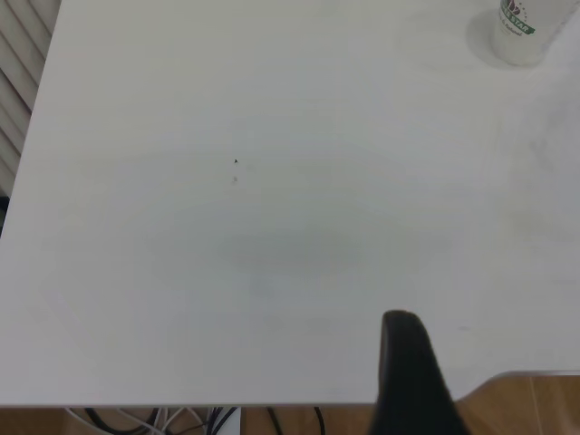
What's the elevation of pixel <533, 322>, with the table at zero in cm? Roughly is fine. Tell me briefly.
It's 0 cm up.
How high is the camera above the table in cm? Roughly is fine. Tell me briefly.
It's 49 cm up.
